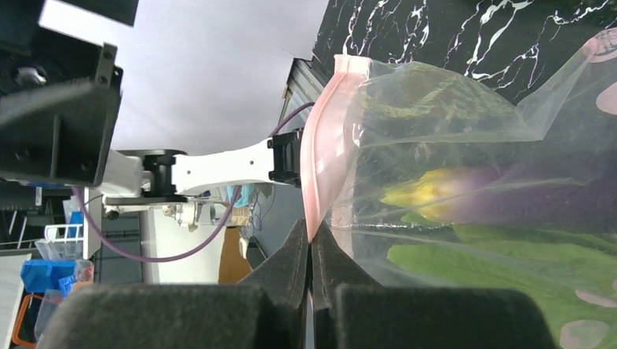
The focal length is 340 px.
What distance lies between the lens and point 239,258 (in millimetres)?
1329

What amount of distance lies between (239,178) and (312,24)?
387 millimetres

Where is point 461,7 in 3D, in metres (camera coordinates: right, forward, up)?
(0.179, 0.392, 0.195)

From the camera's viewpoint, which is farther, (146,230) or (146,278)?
(146,230)

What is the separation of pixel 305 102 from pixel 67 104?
0.586 meters

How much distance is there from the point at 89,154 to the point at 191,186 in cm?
36.2

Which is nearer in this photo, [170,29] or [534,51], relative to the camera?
[534,51]

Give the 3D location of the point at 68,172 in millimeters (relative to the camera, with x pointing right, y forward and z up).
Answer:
(-137, 196, 1)

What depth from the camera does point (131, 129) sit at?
0.717 meters

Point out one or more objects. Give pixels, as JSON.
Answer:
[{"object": "pink zipper", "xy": [323, 161]}, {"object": "bag", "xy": [453, 129]}]

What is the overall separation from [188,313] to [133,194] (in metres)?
0.561

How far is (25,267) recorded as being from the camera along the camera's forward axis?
2.275 meters

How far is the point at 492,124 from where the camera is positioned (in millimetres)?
310

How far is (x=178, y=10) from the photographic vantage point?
1.992ft

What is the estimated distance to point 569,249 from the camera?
0.887 feet

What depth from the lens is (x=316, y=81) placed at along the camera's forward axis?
688 millimetres

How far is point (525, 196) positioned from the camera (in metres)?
0.288

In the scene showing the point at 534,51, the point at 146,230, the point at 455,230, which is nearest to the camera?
the point at 455,230
